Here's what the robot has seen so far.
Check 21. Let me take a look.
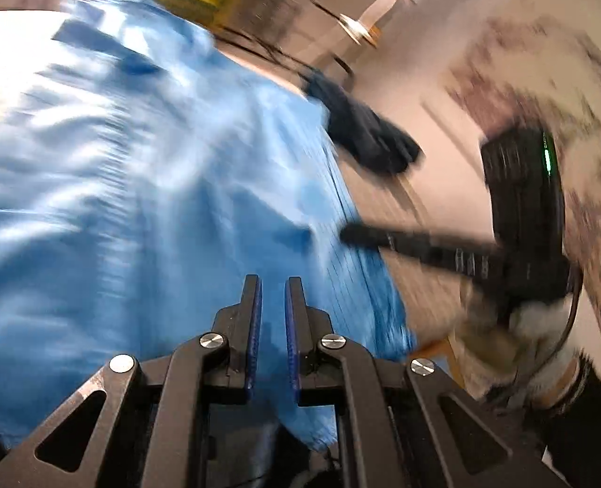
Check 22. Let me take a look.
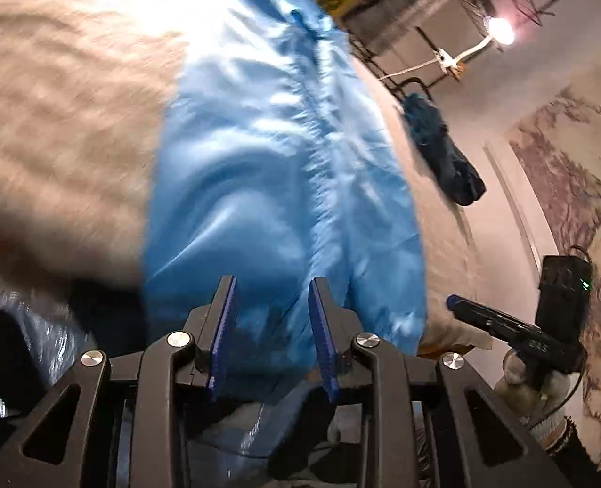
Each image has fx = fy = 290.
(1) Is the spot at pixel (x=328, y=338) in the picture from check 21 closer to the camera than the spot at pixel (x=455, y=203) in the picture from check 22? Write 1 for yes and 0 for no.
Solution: 1
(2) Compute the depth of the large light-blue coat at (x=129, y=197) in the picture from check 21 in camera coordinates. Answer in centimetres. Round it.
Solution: 21
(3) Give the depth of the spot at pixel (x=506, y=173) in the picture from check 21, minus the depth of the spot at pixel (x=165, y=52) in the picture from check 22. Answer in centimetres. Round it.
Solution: -3
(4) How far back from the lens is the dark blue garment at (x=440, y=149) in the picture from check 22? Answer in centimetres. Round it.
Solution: 63
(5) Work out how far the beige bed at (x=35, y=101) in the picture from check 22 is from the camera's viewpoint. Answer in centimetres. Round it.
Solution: 11
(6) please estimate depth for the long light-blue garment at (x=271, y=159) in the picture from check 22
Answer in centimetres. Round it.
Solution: 21
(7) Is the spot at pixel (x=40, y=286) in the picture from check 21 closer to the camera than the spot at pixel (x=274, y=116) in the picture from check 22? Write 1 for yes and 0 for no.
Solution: 1
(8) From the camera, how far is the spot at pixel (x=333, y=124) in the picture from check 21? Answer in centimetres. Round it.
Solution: 58
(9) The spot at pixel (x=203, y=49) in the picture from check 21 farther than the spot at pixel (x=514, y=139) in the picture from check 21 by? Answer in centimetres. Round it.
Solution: 32
